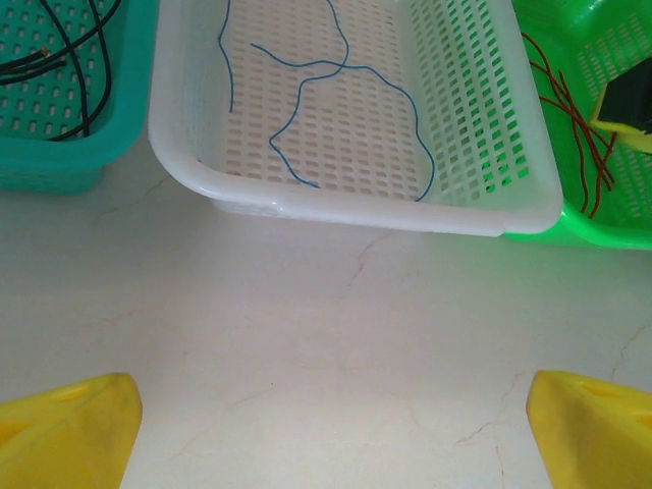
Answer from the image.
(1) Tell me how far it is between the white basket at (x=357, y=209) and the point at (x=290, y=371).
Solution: 130 mm
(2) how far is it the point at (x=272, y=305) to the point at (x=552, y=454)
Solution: 218 mm
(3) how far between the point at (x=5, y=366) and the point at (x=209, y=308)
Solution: 113 mm
